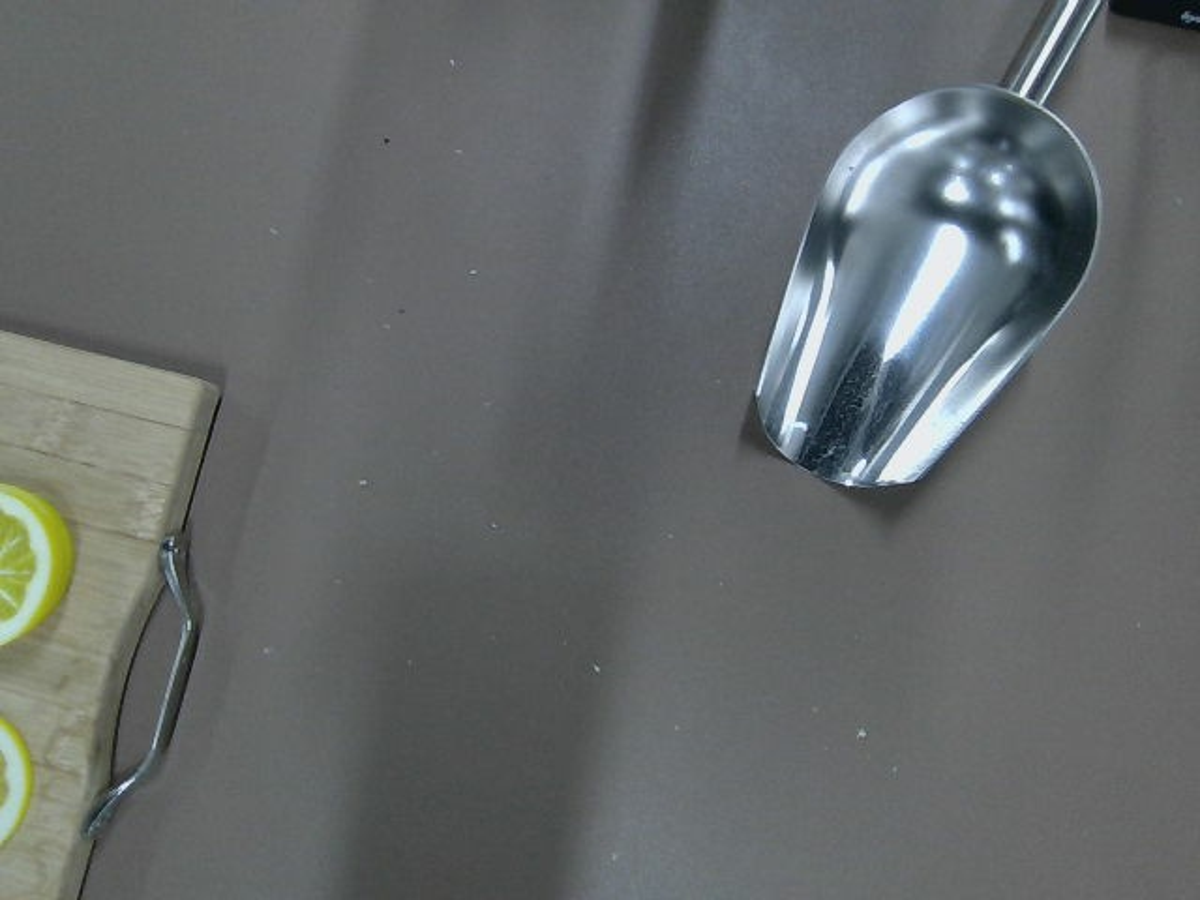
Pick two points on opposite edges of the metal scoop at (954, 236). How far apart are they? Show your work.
Real size ≈ 9.7 cm
Opposite edges: (824, 184), (1080, 286)
Size in the image = sqrt((1080 - 824)^2 + (286 - 184)^2) = 276 px
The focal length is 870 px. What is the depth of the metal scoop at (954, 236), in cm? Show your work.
Distance from the camera = focal length * real size / size in the image = 870 * 9.7 / 276 = 30.6 cm
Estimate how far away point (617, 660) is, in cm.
33.5
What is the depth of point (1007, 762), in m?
0.33
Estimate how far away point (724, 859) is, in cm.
32.5
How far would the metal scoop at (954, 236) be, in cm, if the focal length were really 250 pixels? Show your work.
Distance from the camera = focal length * real size / size in the image = 250 * 9.7 / 276 = 8.8 cm
